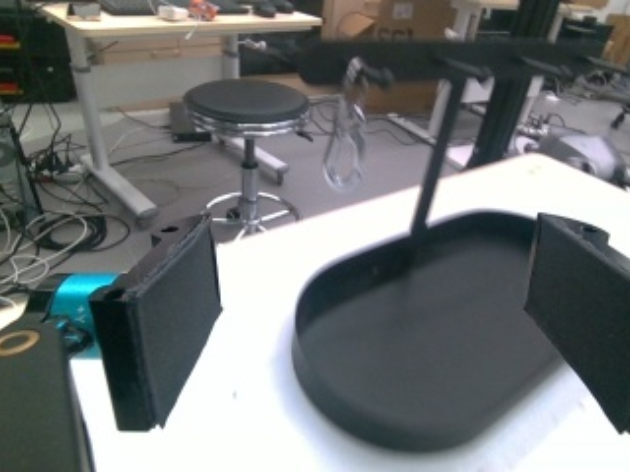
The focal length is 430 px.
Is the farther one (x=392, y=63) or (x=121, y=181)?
(x=121, y=181)

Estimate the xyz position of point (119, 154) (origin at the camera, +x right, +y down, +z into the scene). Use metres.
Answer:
(-0.812, -0.340, 1.813)

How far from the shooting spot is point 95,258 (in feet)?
4.206

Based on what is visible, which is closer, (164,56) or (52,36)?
(164,56)

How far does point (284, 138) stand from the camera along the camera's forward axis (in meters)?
2.138

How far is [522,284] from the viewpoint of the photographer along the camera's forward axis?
0.374 metres

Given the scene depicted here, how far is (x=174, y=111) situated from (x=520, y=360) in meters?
2.133

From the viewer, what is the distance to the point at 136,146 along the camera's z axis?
1.896m

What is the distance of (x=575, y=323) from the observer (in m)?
0.085

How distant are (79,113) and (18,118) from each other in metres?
0.241

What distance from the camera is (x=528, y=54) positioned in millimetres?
265

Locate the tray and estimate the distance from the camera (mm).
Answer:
[351, 413], 236 mm

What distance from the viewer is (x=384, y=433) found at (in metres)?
0.231

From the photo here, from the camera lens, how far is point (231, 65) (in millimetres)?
1693

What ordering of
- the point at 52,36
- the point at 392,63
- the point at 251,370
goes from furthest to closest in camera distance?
the point at 52,36, the point at 251,370, the point at 392,63

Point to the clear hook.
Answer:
[345,148]

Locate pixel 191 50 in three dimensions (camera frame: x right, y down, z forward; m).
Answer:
(-0.455, -0.692, 1.606)

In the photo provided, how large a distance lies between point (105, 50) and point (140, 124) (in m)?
0.644

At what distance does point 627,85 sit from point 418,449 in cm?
442.6
